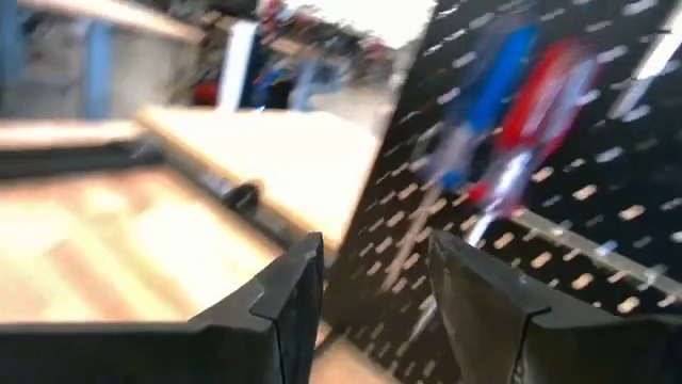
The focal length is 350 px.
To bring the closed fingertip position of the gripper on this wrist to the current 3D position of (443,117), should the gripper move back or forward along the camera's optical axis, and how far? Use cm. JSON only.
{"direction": "forward", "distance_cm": 12.4}

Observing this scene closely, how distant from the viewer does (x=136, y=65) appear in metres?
3.165

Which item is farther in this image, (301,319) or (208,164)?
(208,164)

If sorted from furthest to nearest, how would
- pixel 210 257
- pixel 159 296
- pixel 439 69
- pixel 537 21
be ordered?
pixel 210 257 → pixel 159 296 → pixel 439 69 → pixel 537 21

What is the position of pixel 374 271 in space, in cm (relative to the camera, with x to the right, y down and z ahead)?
(3.0, 7.0, 29.3)

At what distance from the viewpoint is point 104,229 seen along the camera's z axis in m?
0.399

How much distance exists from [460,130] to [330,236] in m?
0.350

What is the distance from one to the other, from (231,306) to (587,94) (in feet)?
0.710

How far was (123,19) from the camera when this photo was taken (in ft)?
5.348

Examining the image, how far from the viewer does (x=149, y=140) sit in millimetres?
605

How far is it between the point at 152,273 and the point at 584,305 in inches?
15.44

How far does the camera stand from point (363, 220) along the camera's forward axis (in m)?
0.292

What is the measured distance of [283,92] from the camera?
10.472ft

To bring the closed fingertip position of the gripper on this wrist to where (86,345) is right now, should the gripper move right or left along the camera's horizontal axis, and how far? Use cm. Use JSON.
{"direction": "left", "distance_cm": 3.5}

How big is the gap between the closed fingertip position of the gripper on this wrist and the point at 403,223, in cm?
16.6

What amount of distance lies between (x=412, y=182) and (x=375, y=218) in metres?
0.046

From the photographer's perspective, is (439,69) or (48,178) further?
(48,178)

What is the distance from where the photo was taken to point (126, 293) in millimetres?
330

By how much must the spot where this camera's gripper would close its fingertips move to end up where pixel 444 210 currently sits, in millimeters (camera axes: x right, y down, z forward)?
(65, -3, 138)

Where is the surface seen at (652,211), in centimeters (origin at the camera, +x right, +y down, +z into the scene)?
(17.5, 1.3, 19.0)

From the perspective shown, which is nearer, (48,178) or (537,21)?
(537,21)

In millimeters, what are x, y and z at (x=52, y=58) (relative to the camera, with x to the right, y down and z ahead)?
(-2387, -1088, 2845)

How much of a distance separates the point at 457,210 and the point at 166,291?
0.961ft

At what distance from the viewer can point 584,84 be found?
19.0 cm

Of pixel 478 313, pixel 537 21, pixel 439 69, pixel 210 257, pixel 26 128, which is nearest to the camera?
pixel 478 313

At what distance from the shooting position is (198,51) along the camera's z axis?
3132 millimetres

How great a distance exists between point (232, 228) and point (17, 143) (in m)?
0.323
